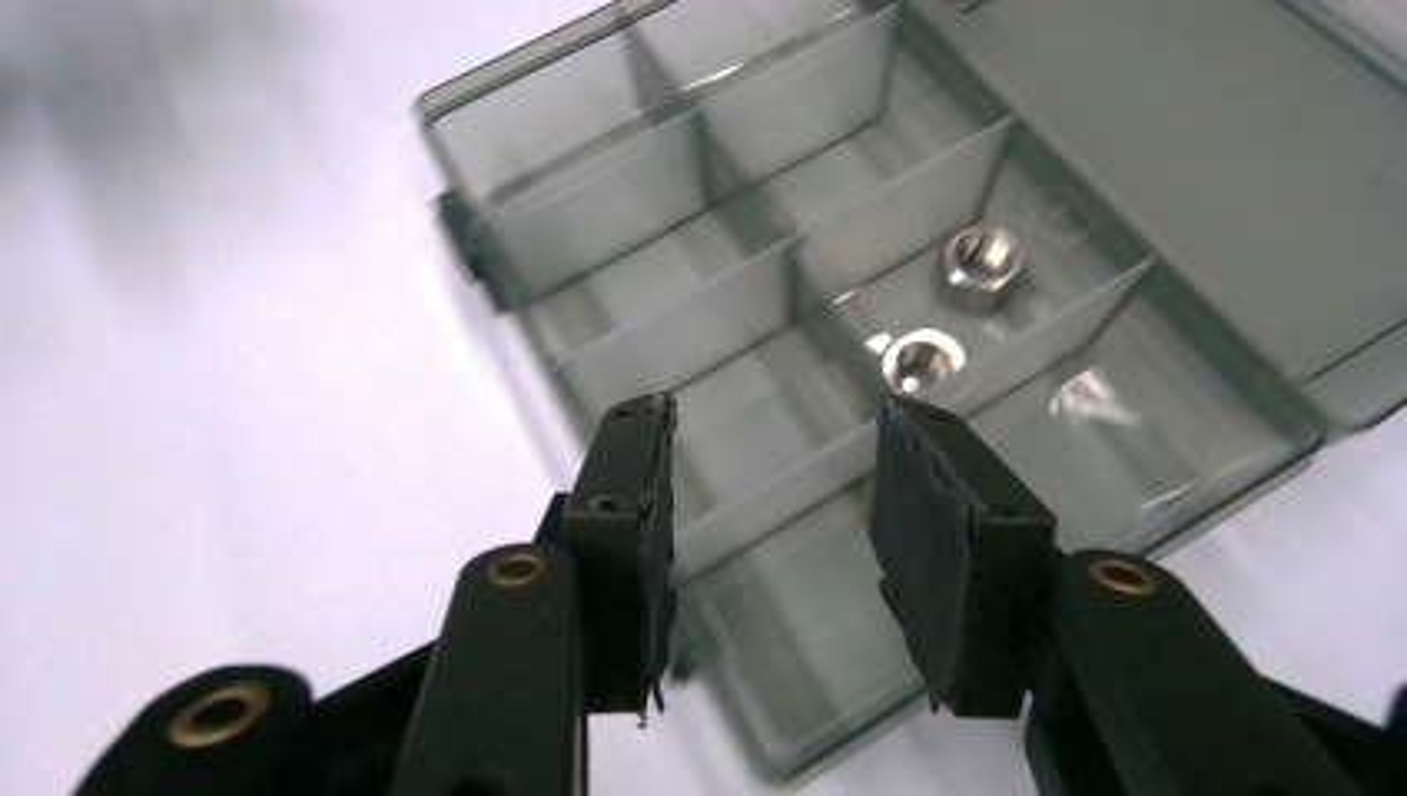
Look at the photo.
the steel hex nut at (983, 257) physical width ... 2.1 centimeters
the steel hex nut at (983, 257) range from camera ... 20.3 centimeters
